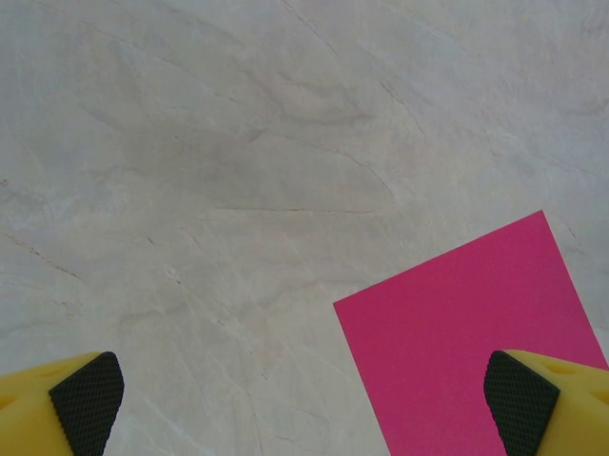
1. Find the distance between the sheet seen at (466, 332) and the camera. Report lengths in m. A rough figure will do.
about 0.25 meters
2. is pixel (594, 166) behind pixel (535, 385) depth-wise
yes
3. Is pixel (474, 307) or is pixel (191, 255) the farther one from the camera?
pixel (474, 307)
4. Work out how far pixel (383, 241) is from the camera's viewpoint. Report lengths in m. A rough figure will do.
about 0.25 meters
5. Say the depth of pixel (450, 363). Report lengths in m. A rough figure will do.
about 0.25 meters
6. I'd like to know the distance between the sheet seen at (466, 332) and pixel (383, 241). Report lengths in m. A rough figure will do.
about 0.09 meters
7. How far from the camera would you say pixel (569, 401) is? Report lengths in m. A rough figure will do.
about 0.07 meters
